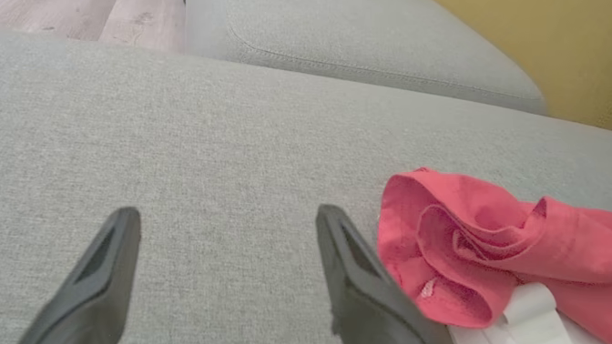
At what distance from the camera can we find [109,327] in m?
0.07

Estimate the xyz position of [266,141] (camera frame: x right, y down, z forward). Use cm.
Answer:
(-2.8, -2.2, 31.5)

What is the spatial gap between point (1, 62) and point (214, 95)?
0.564 feet

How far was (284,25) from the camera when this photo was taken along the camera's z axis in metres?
0.66

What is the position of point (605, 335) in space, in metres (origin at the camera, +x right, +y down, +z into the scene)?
(0.141, 0.078, 0.232)

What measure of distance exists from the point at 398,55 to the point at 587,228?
1.608 ft

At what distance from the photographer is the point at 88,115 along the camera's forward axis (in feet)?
0.92

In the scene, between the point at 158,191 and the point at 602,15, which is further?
the point at 602,15

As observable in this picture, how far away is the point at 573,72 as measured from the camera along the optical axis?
32.07 inches

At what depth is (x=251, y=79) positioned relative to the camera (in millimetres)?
410

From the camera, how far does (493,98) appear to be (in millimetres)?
737

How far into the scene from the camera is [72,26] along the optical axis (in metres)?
1.26

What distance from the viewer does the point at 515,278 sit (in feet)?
0.77

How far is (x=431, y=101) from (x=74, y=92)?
352 mm

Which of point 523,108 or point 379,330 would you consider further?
point 523,108

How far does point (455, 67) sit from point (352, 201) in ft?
1.68

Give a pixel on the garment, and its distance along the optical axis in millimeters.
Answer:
[598,275], 235 millimeters

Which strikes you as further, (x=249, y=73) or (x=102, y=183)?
(x=249, y=73)
